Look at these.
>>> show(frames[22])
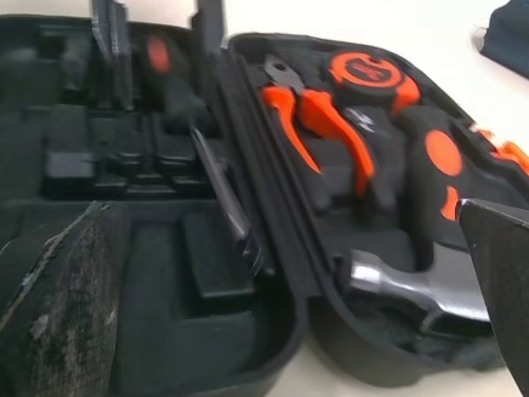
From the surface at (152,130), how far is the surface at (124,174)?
My estimate is 3.2 cm.
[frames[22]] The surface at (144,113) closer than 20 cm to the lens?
no
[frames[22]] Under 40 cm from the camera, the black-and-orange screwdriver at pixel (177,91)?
yes
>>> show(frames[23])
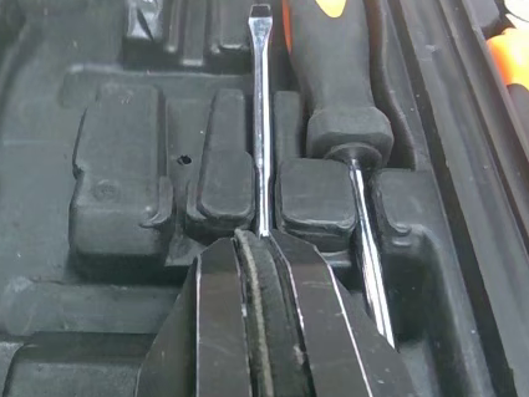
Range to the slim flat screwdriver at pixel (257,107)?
Maybe 13.4 cm.
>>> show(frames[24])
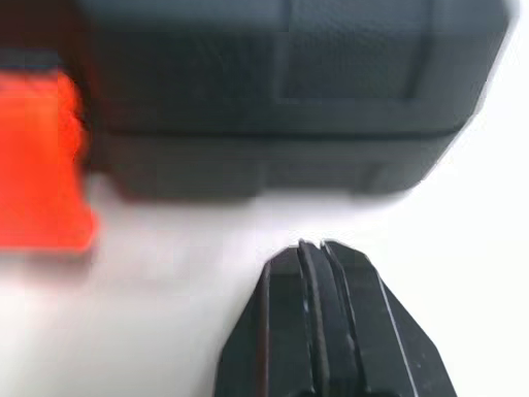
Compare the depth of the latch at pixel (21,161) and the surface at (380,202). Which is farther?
Looks like the surface at (380,202).
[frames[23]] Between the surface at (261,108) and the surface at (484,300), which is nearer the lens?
The surface at (484,300) is closer.
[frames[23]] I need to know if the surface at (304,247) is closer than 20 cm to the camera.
yes
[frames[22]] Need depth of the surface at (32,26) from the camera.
Roughly 28.6 cm.
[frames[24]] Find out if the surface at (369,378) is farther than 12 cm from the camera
no
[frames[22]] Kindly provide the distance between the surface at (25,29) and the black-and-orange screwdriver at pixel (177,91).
~11.1 cm
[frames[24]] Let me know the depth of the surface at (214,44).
Somewhere near 6.8 cm.
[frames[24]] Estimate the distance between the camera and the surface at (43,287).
The depth is 9.3 cm.
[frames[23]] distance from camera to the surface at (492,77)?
About 13.5 cm.
